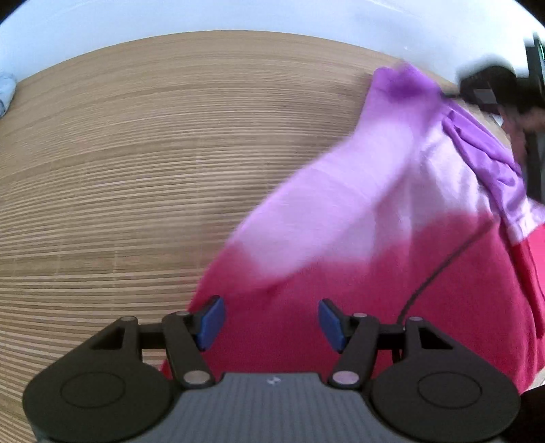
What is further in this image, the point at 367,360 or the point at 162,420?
the point at 367,360

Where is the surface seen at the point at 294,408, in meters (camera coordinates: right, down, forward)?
(0.005, 0.038, 0.045)

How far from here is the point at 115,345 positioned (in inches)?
2.82

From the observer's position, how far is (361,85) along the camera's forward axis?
363 mm

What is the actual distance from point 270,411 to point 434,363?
0.047 metres

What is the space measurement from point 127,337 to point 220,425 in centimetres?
5.0

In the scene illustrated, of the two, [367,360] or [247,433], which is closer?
[247,433]

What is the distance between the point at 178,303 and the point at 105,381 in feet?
0.391

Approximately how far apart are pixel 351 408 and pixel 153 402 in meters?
0.044

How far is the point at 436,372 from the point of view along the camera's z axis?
0.162 ft

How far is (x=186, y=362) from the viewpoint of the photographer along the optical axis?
2.43 inches

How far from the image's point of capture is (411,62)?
1.769 ft

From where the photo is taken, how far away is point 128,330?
7.5 cm

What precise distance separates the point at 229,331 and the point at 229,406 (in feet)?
0.313

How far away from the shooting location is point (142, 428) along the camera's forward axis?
0.035 m

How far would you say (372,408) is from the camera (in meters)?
0.044

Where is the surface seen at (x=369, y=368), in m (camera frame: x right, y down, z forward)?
(0.027, 0.038, 0.060)

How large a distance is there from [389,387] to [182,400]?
0.049 metres

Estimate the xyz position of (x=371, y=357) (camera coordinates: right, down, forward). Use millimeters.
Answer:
(30, 37, 64)

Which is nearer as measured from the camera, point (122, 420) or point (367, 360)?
point (122, 420)

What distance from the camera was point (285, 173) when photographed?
0.232m
